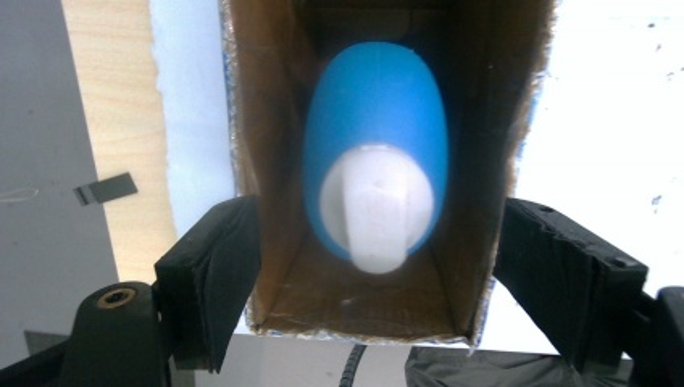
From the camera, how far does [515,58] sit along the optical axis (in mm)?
121

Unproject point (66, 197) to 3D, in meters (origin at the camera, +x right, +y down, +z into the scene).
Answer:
(-0.828, 0.011, 1.043)

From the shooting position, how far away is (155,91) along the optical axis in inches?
11.80

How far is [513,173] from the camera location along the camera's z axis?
121 mm

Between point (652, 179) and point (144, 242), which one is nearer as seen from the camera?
point (652, 179)

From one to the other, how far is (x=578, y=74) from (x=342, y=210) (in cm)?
25.9

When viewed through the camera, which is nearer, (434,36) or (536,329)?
(434,36)

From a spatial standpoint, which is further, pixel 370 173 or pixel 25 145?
pixel 25 145

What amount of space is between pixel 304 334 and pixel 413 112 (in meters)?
0.104

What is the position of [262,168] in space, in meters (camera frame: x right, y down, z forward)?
(-0.033, -0.011, 0.145)

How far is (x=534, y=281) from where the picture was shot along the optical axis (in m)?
0.083

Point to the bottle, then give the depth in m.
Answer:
[375,145], 0.101 m

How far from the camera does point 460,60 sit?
187mm

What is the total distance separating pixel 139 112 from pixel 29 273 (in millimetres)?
1231

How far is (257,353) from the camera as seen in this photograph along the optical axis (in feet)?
3.999

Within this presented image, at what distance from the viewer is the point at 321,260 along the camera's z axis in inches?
7.90

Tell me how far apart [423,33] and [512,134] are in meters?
0.169

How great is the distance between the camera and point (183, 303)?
6.6 cm
